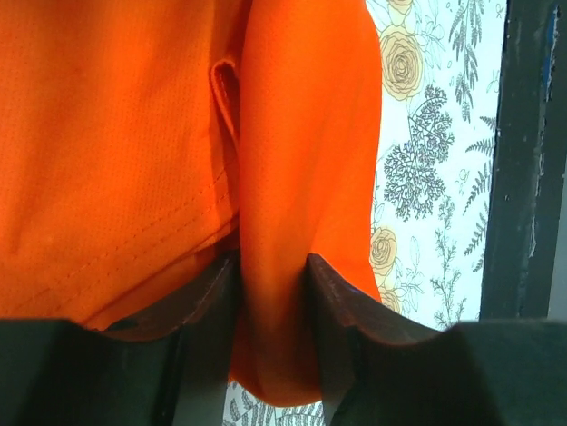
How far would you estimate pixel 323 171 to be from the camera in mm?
144

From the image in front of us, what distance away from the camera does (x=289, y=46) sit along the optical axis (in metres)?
0.12

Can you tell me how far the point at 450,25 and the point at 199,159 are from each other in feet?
0.63

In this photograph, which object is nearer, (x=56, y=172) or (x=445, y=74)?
(x=56, y=172)

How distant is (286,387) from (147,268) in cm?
6.8

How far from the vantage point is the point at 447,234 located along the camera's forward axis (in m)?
0.24

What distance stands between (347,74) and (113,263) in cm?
11.2

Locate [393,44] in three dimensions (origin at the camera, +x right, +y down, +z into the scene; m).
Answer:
(0.060, -0.093, 0.197)

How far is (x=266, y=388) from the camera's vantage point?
0.437 feet

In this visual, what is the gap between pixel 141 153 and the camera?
117 mm

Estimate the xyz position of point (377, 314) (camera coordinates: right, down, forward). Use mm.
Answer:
(22, 24, 83)

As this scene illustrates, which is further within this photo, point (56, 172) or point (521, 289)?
point (521, 289)

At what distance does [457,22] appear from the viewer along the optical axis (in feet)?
0.74

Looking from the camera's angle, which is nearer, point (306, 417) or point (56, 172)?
point (56, 172)

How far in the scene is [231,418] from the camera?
0.517 feet

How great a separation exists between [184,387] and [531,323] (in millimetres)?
56

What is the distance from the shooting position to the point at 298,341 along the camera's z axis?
0.13 meters

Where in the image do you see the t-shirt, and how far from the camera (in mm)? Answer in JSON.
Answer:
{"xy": [110, 133], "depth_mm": 112}
